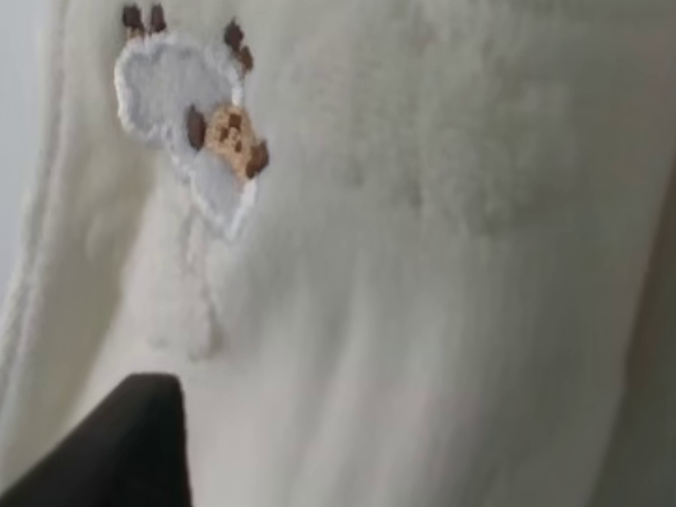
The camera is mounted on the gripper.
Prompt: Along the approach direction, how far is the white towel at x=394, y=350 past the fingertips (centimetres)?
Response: about 3.1 cm

